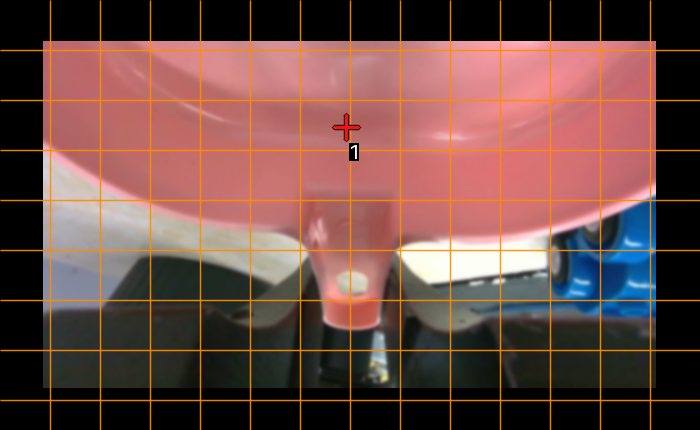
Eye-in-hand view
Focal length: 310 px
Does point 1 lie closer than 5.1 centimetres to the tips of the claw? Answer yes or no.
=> No.
